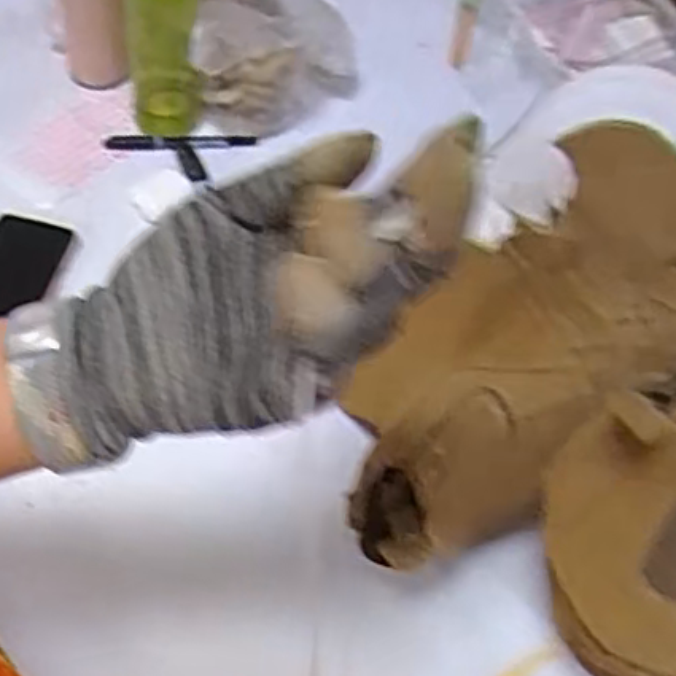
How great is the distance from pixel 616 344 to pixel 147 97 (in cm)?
51.2

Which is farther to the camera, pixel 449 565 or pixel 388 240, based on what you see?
pixel 449 565

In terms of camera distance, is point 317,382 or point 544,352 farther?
point 544,352

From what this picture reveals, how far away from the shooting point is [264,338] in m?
0.334

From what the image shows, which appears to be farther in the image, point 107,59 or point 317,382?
point 107,59

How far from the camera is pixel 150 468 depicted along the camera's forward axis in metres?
0.734

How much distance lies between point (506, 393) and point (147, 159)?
454 mm

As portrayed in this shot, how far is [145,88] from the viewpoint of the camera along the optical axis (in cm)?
90.6

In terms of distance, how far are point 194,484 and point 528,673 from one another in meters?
0.285

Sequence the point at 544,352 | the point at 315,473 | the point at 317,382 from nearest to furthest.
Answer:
1. the point at 317,382
2. the point at 544,352
3. the point at 315,473

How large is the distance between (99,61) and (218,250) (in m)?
0.643

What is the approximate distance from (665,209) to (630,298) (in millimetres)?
96

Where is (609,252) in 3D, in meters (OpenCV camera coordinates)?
(0.174, -0.052, 0.672)

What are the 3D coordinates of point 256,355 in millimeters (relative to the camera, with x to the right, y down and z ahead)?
(-30, 7, 326)

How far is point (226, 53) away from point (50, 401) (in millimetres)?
549

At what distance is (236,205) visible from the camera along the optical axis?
34.7 centimetres

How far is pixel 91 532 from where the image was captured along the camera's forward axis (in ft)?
2.111

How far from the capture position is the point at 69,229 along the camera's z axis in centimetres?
82.2

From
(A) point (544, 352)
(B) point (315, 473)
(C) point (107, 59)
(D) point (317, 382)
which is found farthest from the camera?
(C) point (107, 59)

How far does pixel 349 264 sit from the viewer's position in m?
0.293

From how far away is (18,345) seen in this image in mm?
347

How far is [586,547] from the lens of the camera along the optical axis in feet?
1.688

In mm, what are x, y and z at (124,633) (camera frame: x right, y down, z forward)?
(-150, 210, 618)
